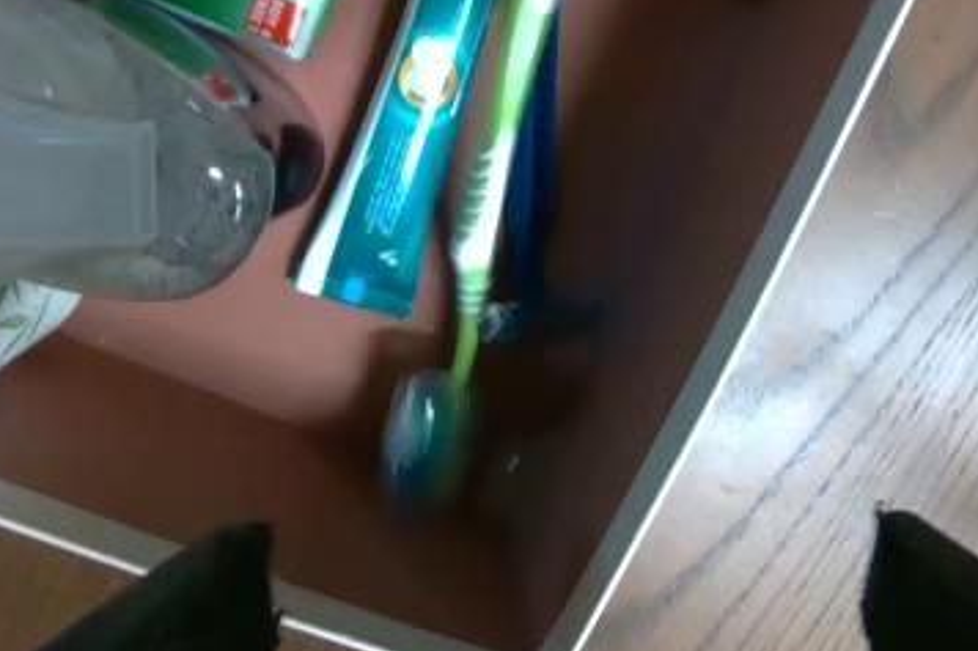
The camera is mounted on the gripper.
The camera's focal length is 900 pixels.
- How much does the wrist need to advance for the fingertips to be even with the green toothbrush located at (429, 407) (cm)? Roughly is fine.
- 14 cm
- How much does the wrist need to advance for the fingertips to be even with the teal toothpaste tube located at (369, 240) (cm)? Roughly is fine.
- 15 cm
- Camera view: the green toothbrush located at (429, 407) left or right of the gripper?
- Left
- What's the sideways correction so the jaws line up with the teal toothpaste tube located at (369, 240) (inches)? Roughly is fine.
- 2 in left
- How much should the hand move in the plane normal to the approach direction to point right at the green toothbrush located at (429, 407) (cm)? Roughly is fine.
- 3 cm left and 8 cm down
